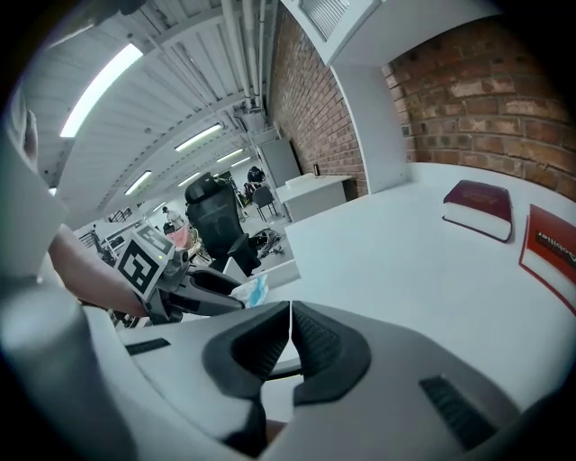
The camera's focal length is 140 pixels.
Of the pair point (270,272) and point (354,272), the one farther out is point (270,272).
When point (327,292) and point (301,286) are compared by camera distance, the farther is point (301,286).
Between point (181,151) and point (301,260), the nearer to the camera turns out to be point (301,260).
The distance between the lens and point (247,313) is three inches.
